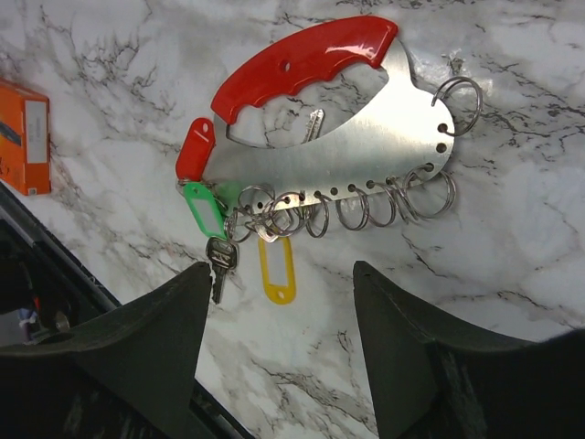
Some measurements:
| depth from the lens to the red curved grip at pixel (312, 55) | 18.1 centimetres. |
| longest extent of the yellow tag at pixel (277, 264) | 4.0 centimetres. |
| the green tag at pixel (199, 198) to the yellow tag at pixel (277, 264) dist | 6.4 centimetres. |
